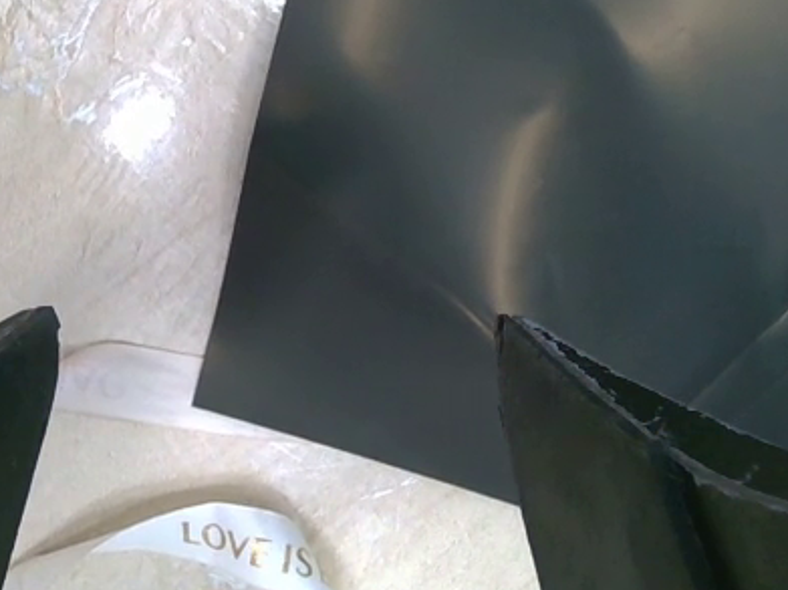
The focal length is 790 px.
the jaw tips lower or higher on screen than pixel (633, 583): higher
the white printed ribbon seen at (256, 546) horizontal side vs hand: left
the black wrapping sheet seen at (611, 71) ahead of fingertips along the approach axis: 0.12 meters
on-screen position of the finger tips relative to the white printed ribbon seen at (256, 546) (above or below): above
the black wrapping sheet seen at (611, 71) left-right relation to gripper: right
